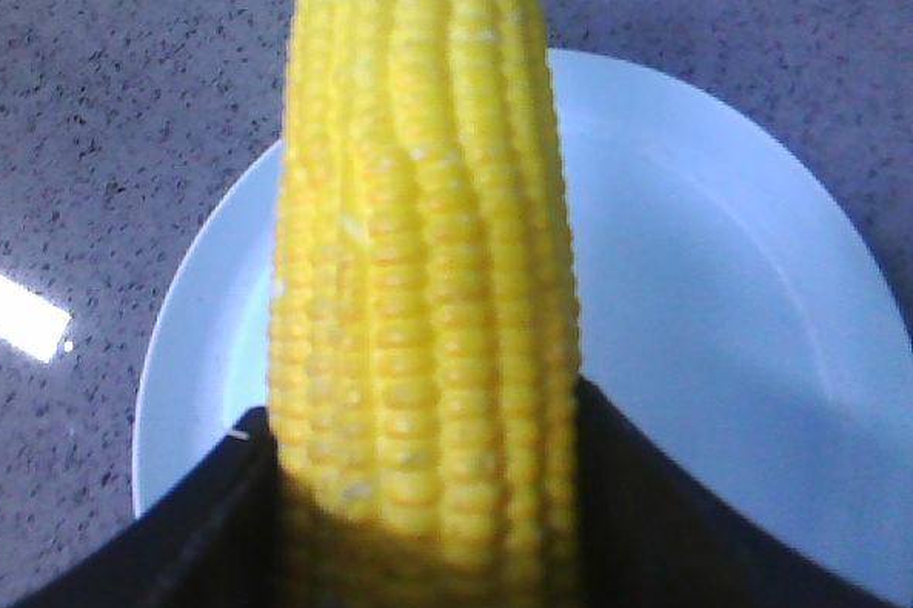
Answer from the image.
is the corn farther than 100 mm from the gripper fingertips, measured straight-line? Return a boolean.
false
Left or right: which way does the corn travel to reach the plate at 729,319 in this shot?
right
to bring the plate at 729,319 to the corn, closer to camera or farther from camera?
closer
